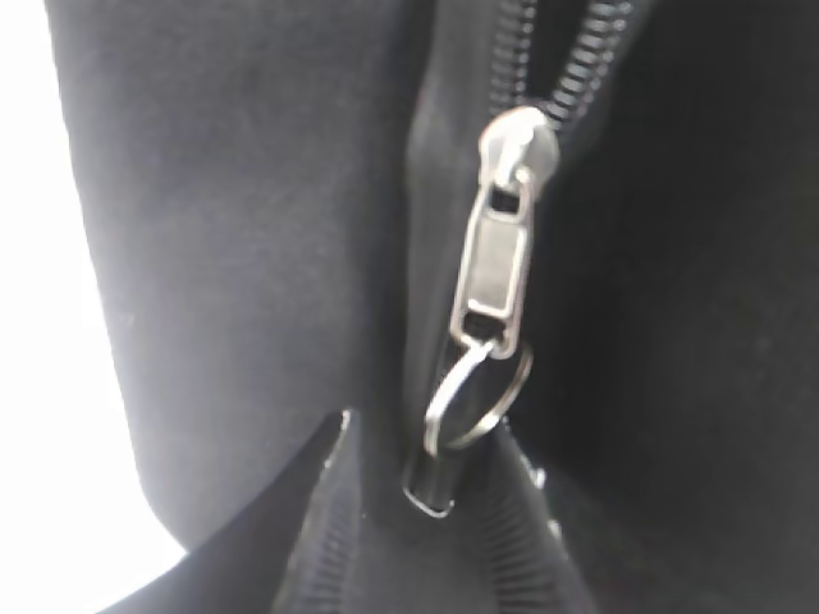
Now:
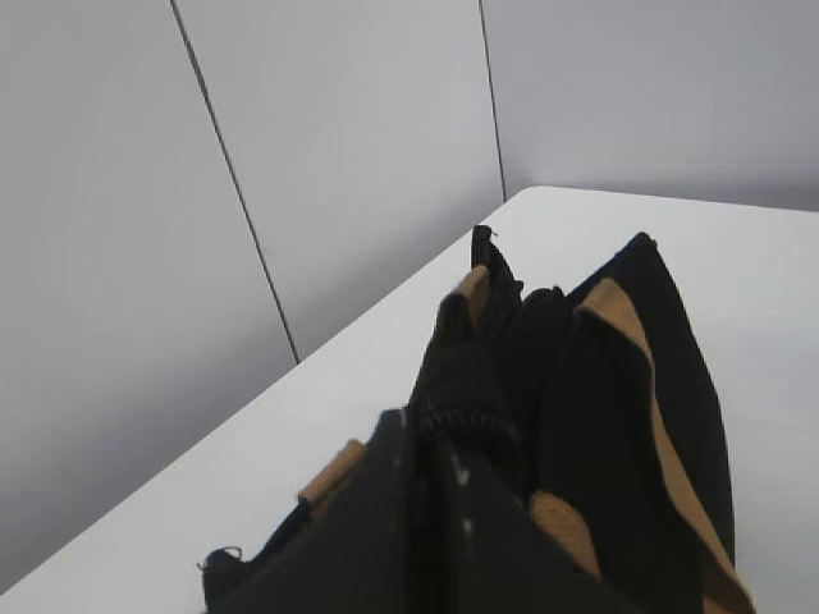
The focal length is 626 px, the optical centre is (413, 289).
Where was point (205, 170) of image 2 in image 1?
out of view
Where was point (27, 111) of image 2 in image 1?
out of view
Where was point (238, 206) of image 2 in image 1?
out of view
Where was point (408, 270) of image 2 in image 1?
out of view
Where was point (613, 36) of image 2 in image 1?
out of view
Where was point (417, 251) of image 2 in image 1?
out of view
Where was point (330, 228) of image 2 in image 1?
out of view
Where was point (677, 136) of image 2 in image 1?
out of view
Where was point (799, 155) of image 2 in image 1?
out of view
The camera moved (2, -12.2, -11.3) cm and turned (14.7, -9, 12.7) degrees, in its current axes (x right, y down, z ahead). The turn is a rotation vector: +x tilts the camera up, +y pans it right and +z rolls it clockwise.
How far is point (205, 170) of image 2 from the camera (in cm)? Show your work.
Same point in image 1: out of view, so can't triangulate
Depth by eye ≈ 59.6 cm
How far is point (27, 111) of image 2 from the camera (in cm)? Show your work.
Same point in image 1: out of view, so can't triangulate
Depth by eye ≈ 47.8 cm
